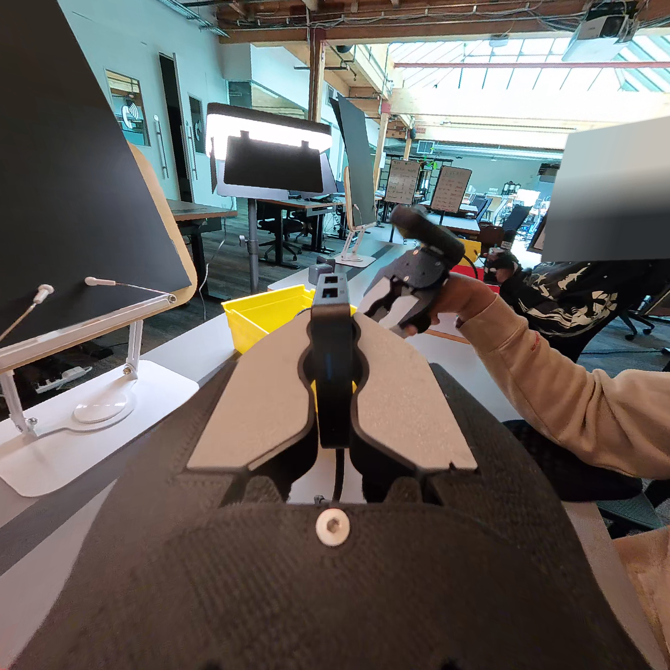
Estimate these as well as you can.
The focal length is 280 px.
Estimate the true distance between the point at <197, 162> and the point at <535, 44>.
roughly 548cm
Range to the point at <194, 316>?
roughly 218cm
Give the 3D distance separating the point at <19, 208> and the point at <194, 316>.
roughly 205cm
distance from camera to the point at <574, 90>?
roughly 449cm
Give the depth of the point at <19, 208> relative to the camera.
roughly 28cm
